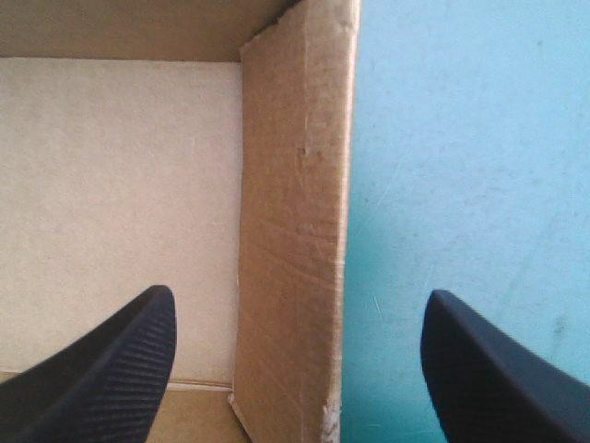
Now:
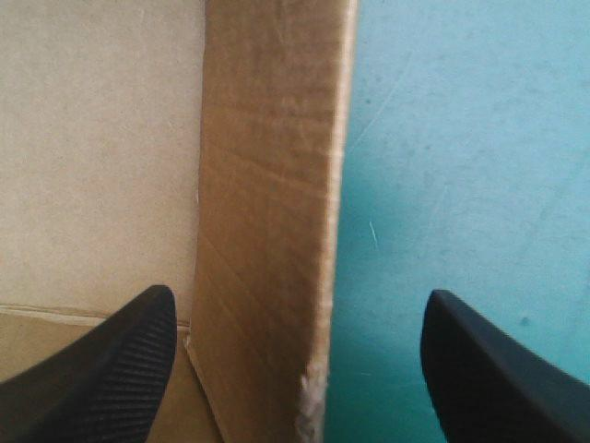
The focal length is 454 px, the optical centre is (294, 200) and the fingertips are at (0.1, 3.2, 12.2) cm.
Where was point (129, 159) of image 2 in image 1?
[183, 251]
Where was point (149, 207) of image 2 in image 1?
[198, 288]
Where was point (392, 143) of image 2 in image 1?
[387, 232]
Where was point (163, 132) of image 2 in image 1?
[209, 229]
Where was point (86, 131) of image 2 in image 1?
[150, 231]
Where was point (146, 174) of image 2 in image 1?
[195, 263]
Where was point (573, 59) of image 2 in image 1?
[525, 164]
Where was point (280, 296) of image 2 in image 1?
[307, 355]
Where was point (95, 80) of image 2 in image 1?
[157, 192]
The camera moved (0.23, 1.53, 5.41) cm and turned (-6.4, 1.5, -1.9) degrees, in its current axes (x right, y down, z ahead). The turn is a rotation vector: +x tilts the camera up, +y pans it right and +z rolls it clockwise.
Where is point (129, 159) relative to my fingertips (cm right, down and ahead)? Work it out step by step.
In image 1: (183, 251)
Lens distortion: small
With the camera's turn undone = (183, 251) rotated by (6.4, -1.5, 1.9) degrees = (170, 196)
Parallax in x = 170 - 129 = 41 px
Pixels from centre = 170 - 294 = -124 px
Depth = (focal length × move right - pixels from centre × move ahead) / parallax = (454 × 0.23 - (-124) × 5.41) / 41 = (104.42 - (-670.84)) / 41 = 775.26 / 41 = 18.9 cm
Right of the camera = (x - centre x) × depth / focal length = (129 - 294) × 18.9 / 454 = -6.9 cm
Down from the camera = (y - centre y) × depth / focal length = (159 - 200) × 18.9 / 454 = -1.7 cm
From the fingertips = (right, down, depth) - fingertips = (-6.9, -1.7, 18.9) - (0.1, 3.2, 12.2) = (-7.0, -4.9, 6.7) cm
Is that point where the fingertips would close? no
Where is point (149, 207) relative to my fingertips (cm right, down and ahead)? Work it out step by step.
In image 1: (198, 288)
Lens distortion: small
With the camera's turn undone = (198, 288) rotated by (6.4, -1.5, 1.9) degrees = (185, 233)
Parallax in x = 185 - 149 = 36 px
Pixels from centre = 185 - 294 = -109 px
Depth = (focal length × move right - pixels from centre × move ahead) / parallax = (454 × 0.23 - (-109) × 5.41) / 36 = (104.42 - (-589.69)) / 36 = 694.11 / 36 = 19.3 cm
Right of the camera = (x - centre x) × depth / focal length = (149 - 294) × 19.3 / 454 = -6.2 cm
Down from the camera = (y - centre y) × depth / focal length = (207 - 200) × 19.3 / 454 = 0.3 cm
From the fingertips = (right, down, depth) - fingertips = (-6.2, 0.3, 19.3) - (0.1, 3.2, 12.2) = (-6.3, -2.9, 7.1) cm
Is that point where the fingertips would close? no
